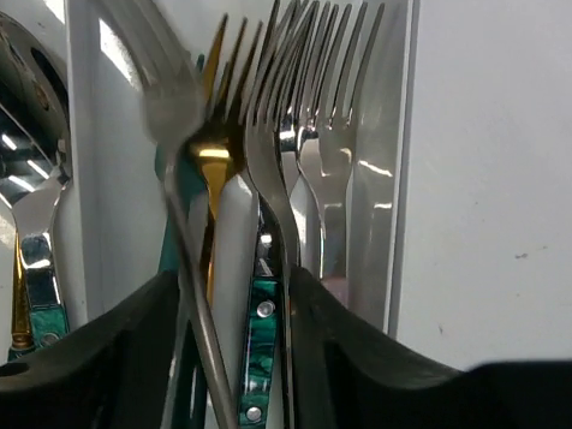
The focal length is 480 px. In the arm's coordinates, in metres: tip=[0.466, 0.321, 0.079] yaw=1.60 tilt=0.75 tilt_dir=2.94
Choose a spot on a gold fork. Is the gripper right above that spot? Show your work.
Gold fork: pixel (216, 147)
Where the gripper would land: (218, 254)
Error right in the image: about 0.000 m
Error up in the image: about 0.041 m
Image right, in the arm's axes = (cos(yaw), sin(yaw)) = (cos(1.60), sin(1.60)) = (-0.029, 1.000)
Image up, in the arm's axes = (-sin(yaw), cos(yaw)) = (-1.000, -0.029)
Move = error right * image right + error up * image up = 0.000 * (-0.029, 1.000) + 0.041 * (-1.000, -0.029) = (-0.041, -0.001) m
New position = tip + move = (0.466, 0.321) + (-0.041, -0.001) = (0.425, 0.320) m
Distance to move = sqrt((-0.041)^2 + (-0.001)^2) = 0.041 m
Lined up (within 0.02 m)? 0.041 >= 0.02, so no
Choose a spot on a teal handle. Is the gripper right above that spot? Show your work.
Teal handle: pixel (267, 297)
Where the gripper would land: (218, 254)
Error right in the image: about 0.018 m
Error up in the image: about -0.017 m
Image right, in the arm's axes = (cos(yaw), sin(yaw)) = (cos(1.60), sin(1.60)) = (-0.029, 1.000)
Image up, in the arm's axes = (-sin(yaw), cos(yaw)) = (-1.000, -0.029)
Move = error right * image right + error up * image up = 0.018 * (-0.029, 1.000) + (-0.017) * (-1.000, -0.029) = (0.016, 0.018) m
New position = tip + move = (0.466, 0.321) + (0.016, 0.018) = (0.482, 0.339) m
Distance to move = sqrt(0.016^2 + 0.018^2) = 0.024 m
Lined up (within 0.02 m)? 0.024 >= 0.02, so no
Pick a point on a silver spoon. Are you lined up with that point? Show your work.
Silver spoon: pixel (3, 90)
Where the gripper would land: (218, 254)
Error right in the image: about -0.065 m
Error up in the image: about 0.059 m
Image right, in the arm's axes = (cos(yaw), sin(yaw)) = (cos(1.60), sin(1.60)) = (-0.029, 1.000)
Image up, in the arm's axes = (-sin(yaw), cos(yaw)) = (-1.000, -0.029)
Move = error right * image right + error up * image up = -0.065 * (-0.029, 1.000) + 0.059 * (-1.000, -0.029) = (-0.057, -0.067) m
New position = tip + move = (0.466, 0.321) + (-0.057, -0.067) = (0.409, 0.254) m
Distance to move = sqrt((-0.057)^2 + (-0.067)^2) = 0.088 m
Lined up (within 0.02 m)? 0.088 >= 0.02, so no
